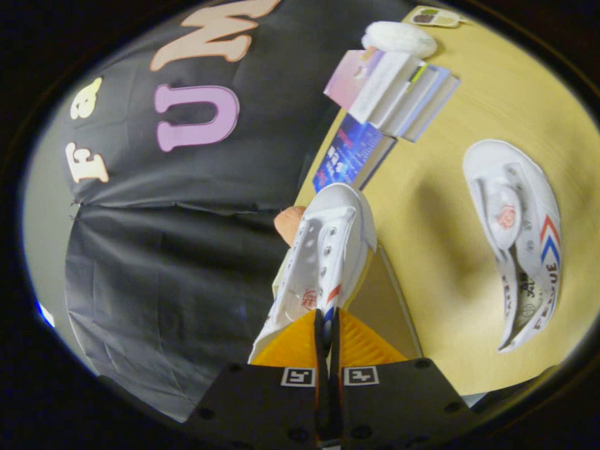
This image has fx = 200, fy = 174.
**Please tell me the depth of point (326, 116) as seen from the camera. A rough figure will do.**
approx. 684 millimetres

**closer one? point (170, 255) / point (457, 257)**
point (457, 257)

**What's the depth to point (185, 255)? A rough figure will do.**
approx. 762 millimetres

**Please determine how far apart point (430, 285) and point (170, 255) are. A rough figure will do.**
approx. 896 millimetres

